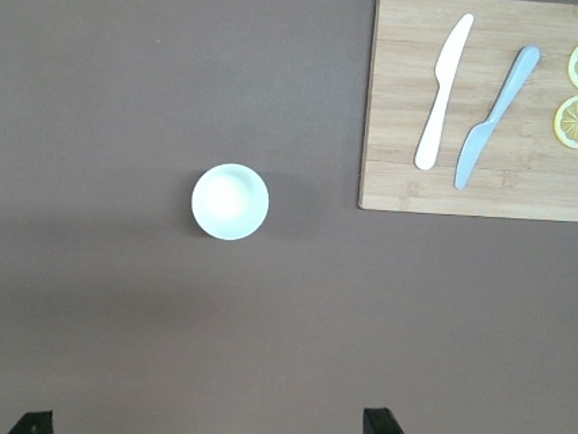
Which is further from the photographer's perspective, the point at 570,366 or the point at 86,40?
the point at 570,366

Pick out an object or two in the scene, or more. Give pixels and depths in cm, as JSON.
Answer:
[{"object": "wooden cutting board", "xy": [512, 103], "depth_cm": 61.5}]

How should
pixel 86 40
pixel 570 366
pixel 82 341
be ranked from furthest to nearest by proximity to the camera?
1. pixel 570 366
2. pixel 82 341
3. pixel 86 40

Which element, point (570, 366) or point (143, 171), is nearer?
point (143, 171)

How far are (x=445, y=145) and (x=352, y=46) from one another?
0.505 ft

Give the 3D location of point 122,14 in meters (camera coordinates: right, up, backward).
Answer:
(-0.183, 0.223, -0.566)

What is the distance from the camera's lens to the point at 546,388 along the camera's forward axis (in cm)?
67.5

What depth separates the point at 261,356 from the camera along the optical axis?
629mm

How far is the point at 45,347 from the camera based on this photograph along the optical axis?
1.960ft

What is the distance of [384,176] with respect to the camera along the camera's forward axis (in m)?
0.609

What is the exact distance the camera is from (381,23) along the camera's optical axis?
0.591 meters

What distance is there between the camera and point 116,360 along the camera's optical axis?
1.998ft

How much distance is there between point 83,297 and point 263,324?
8.48 inches

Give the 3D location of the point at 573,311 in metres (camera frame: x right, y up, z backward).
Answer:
(0.345, -0.116, -0.666)

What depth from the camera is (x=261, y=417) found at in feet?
2.092

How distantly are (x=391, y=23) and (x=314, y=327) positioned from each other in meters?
0.357

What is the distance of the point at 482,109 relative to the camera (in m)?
0.612

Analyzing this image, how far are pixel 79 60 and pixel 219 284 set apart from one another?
298 mm
